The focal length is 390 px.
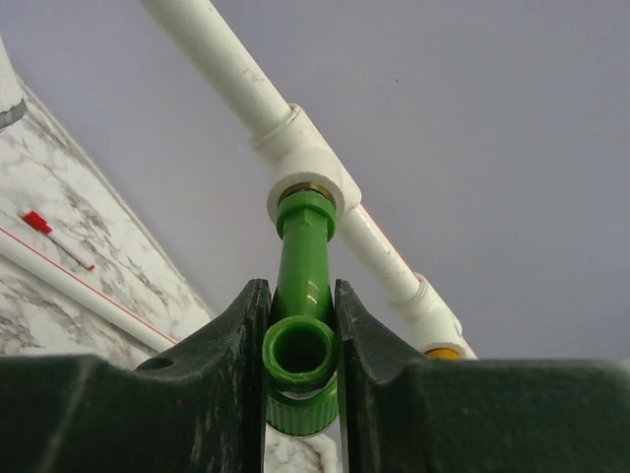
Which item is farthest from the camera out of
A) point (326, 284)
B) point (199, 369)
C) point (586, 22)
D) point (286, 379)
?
point (586, 22)

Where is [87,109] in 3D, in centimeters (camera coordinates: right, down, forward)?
(-38.9, -21.8, 64.2)

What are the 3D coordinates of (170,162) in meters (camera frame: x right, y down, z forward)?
(-0.251, -0.131, 0.654)

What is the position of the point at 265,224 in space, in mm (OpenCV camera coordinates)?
(-91, -26, 668)

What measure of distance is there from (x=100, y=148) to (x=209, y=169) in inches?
7.68

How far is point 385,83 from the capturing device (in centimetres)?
56.7

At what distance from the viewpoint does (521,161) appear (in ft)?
1.89

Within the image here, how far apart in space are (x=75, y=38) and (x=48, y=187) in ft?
0.83

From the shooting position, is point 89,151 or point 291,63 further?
point 89,151

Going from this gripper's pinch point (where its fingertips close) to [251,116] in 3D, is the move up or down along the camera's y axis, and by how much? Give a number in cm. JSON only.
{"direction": "up", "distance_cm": 7.7}

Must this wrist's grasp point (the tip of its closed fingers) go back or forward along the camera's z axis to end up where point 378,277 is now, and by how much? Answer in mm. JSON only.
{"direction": "forward", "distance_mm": 95}

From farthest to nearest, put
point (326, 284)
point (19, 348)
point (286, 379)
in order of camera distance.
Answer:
point (19, 348) → point (326, 284) → point (286, 379)

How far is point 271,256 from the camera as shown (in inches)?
27.03

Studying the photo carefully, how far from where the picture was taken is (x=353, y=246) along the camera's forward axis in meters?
0.23

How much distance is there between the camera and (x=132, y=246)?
0.63m

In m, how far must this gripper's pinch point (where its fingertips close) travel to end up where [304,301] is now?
0.03

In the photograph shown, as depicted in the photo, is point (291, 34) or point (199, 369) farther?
point (291, 34)

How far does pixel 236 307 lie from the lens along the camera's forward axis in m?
0.11

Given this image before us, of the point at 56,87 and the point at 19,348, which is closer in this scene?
the point at 19,348

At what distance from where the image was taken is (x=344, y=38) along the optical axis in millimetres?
557

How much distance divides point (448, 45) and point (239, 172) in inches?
14.55

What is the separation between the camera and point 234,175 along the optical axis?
0.65 meters

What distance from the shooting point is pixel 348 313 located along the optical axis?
106mm

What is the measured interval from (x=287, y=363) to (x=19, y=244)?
46.2 cm

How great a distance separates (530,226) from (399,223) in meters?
0.20

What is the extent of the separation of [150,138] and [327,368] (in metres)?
0.65

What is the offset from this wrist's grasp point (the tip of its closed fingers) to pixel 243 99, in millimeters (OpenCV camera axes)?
(-28, -84, 27)
